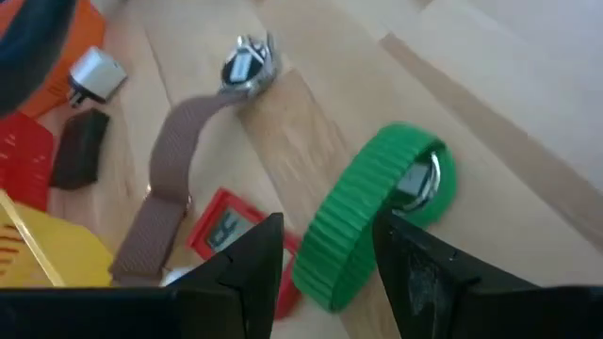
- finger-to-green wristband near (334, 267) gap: 1.5 centimeters
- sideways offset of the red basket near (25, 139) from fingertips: left by 25.2 centimeters
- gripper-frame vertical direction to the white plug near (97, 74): up
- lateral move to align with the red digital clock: left by 4.7 centimeters
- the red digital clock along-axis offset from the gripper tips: 4.2 centimeters
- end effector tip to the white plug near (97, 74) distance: 24.8 centimeters
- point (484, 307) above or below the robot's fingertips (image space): below
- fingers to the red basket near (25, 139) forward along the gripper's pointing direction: 15.9 centimeters
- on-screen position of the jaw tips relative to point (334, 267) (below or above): above
